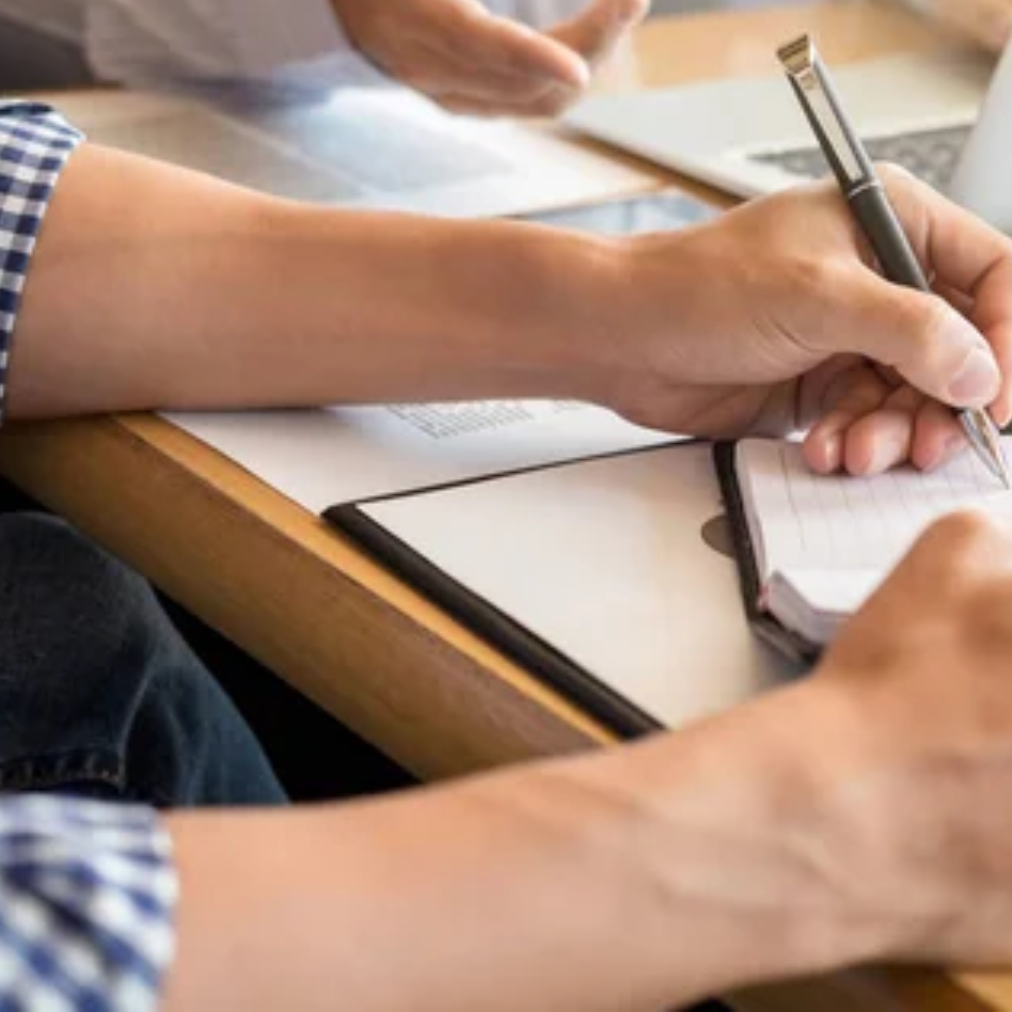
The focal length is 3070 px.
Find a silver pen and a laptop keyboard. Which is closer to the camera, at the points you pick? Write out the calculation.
Silver pen: pixel (872, 212), depth ~ 85.7 cm
Laptop keyboard: pixel (891, 148), depth ~ 112.7 cm
Compare the depths: 85.7 < 112.7
Closer to the camera: silver pen
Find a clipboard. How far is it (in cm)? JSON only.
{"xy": [491, 613], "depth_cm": 75.7}
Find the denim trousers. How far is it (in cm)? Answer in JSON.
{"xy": [1, 677], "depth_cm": 91.9}
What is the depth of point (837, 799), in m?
0.682
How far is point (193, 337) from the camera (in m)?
0.890
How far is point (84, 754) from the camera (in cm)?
90.3
